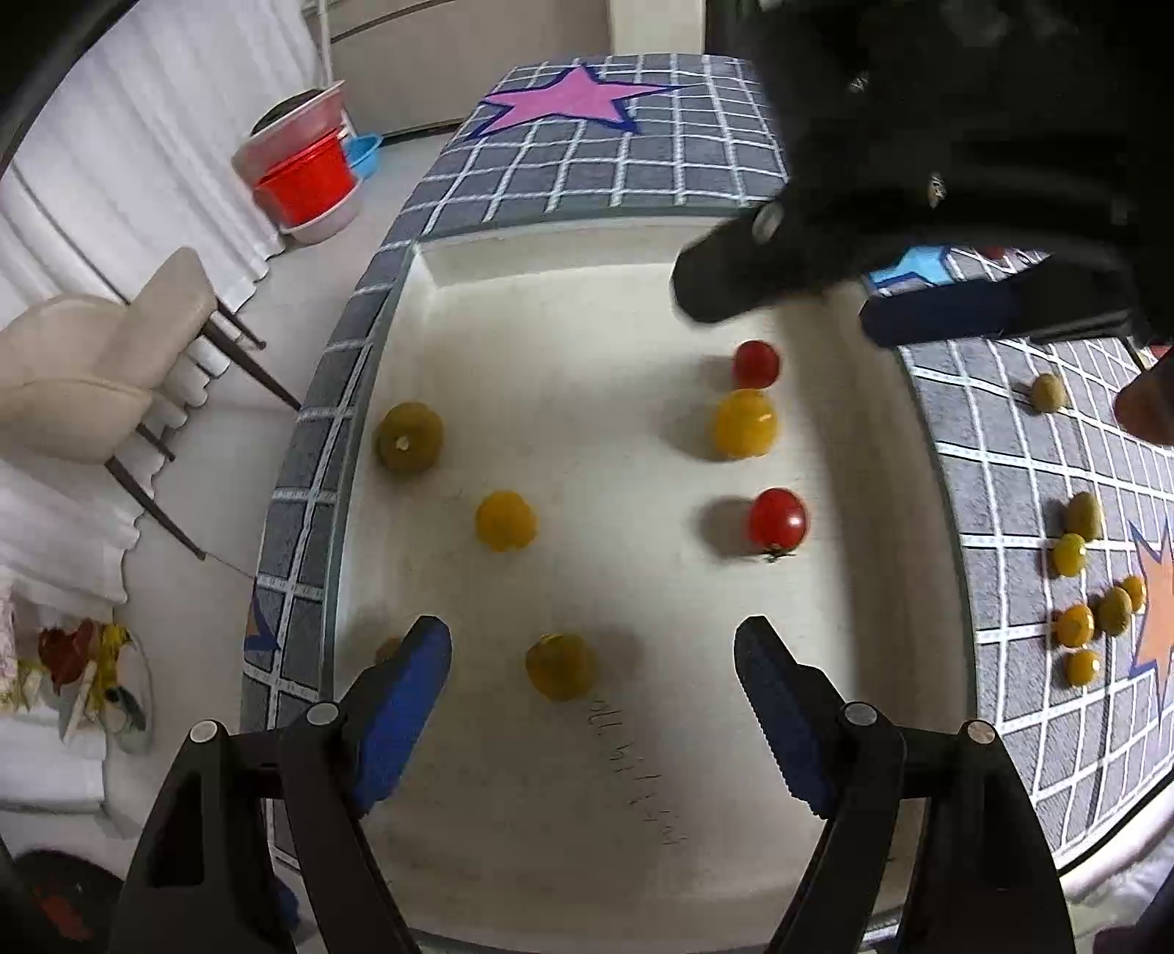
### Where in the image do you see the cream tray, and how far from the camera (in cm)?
<558, 309>, 20.0 cm

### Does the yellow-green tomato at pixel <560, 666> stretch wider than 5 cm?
nope

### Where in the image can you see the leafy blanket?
I don't see the leafy blanket anywhere in the frame.

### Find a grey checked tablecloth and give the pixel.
<624, 169>

